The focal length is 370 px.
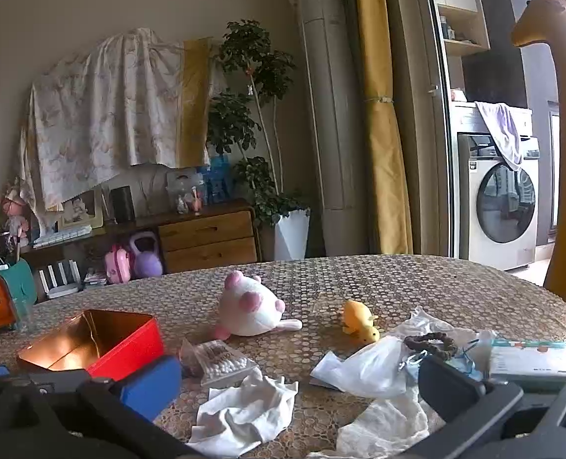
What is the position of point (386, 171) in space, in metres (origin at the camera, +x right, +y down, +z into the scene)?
(0.502, -0.294, 1.742)

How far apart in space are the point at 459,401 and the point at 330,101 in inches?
74.43

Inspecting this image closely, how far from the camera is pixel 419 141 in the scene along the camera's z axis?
1.667 m

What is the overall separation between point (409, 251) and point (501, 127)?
0.892 metres

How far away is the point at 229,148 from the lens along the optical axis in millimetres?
2072

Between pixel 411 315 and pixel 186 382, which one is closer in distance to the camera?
pixel 186 382

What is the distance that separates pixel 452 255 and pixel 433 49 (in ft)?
3.450

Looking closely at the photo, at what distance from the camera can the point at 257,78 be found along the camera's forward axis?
190.5cm

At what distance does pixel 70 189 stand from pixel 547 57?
3.125 metres

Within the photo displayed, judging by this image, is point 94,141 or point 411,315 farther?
point 94,141

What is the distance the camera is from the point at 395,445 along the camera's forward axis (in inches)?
10.01

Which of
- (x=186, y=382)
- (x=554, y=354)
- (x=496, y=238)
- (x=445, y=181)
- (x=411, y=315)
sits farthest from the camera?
(x=496, y=238)

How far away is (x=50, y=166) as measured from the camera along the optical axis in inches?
72.80

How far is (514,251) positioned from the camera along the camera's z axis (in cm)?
187.8

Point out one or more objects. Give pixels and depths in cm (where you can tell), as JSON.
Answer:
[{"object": "white cloth", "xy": [245, 413], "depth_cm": 35.1}, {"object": "lacy pale cloth", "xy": [388, 425], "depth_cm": 30.4}, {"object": "red tin", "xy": [112, 342]}]

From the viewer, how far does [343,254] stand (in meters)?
2.026

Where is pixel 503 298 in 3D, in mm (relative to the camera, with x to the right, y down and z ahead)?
(385, 111, 551)

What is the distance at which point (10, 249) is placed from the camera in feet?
5.963
